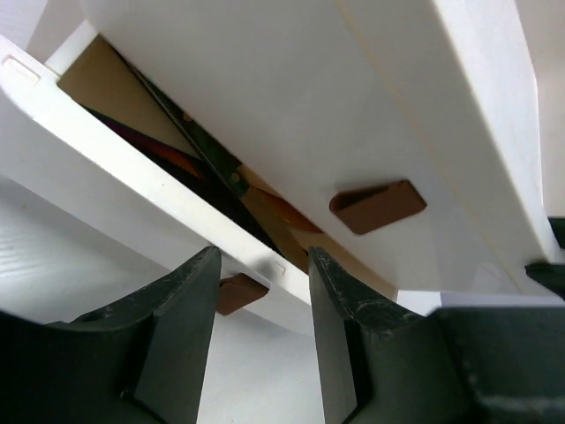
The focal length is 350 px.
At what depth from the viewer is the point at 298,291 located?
0.606ft

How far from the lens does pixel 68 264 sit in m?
0.231

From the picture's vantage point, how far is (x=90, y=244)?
0.242 meters

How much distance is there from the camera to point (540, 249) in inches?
6.03

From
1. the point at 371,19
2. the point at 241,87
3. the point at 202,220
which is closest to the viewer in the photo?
the point at 371,19

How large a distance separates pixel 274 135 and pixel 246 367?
267 mm

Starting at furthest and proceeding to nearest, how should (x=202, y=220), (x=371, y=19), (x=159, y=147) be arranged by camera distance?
(x=159, y=147)
(x=202, y=220)
(x=371, y=19)

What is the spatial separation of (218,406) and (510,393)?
12.84 inches

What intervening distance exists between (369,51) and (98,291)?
233mm

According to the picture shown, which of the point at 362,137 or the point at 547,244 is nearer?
the point at 362,137

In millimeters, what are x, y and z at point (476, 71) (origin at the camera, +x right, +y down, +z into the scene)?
(61, -43, 104)

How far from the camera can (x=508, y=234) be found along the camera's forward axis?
0.494ft

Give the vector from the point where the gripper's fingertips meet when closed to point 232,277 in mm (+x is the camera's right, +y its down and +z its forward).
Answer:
(-17, 15, 28)

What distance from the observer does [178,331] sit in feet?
0.296

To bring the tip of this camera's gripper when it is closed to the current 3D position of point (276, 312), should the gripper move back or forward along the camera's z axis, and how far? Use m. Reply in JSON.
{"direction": "forward", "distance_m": 0.060}

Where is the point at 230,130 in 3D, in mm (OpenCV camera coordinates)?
(-19, -35, 144)

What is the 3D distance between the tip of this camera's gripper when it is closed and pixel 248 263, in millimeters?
18

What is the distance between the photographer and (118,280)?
253mm

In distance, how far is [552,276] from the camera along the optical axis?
0.156 meters

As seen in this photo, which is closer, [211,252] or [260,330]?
[211,252]

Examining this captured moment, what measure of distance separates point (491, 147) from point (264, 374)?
0.310 m

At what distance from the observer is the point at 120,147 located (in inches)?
5.30

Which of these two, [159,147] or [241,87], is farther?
[159,147]

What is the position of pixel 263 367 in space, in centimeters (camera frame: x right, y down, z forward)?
(-1.3, 15.4, 35.1)

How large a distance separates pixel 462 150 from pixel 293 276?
101mm

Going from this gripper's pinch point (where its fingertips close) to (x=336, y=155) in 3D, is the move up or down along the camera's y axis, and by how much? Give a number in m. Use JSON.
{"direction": "up", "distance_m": 0.040}

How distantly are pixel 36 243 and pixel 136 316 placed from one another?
0.623ft
